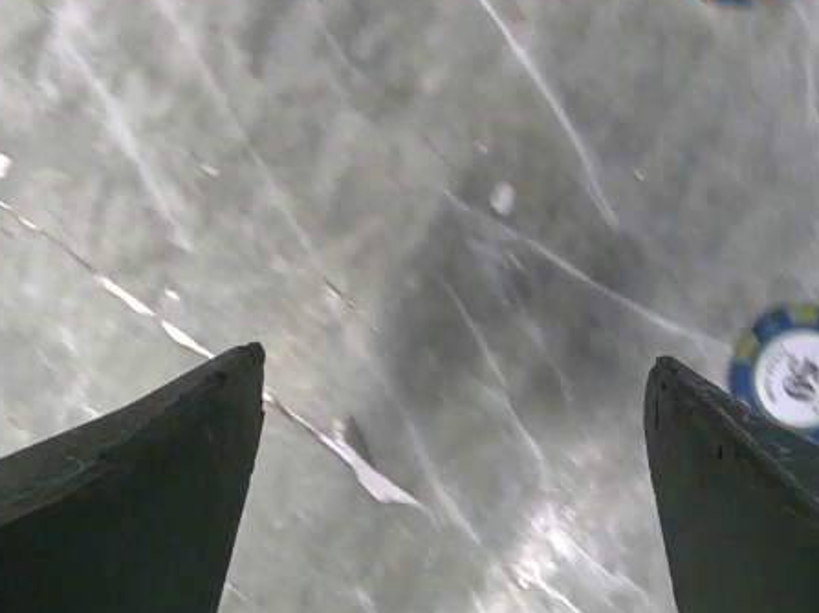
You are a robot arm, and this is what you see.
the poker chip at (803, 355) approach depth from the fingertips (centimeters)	4
